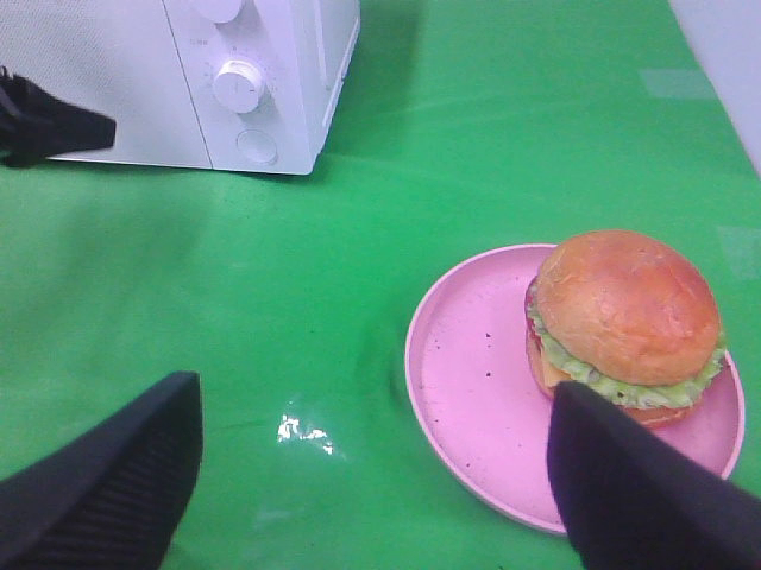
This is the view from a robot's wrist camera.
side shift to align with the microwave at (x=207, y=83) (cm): left by 12.8
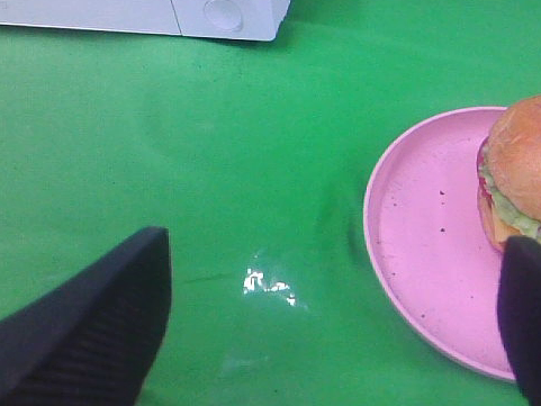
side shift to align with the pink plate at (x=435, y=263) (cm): right by 7.5
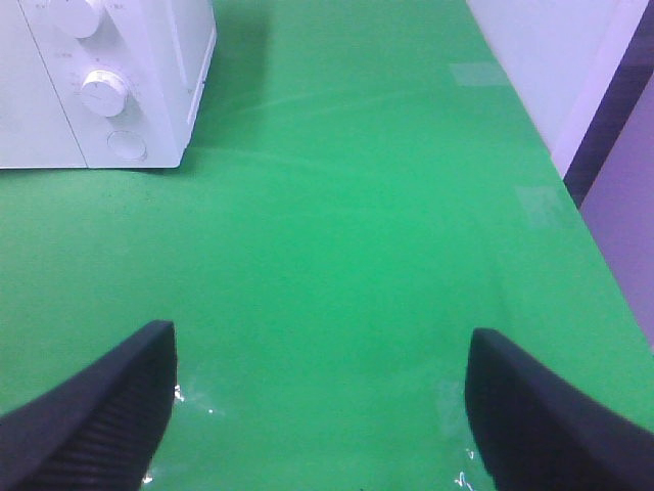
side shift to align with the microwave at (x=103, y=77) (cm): left by 18.0
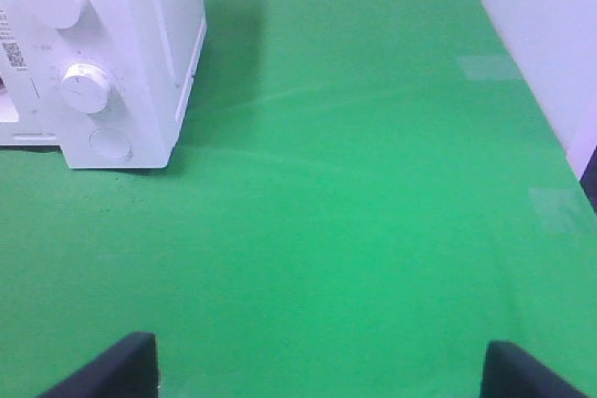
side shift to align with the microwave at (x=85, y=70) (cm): left by 18.1
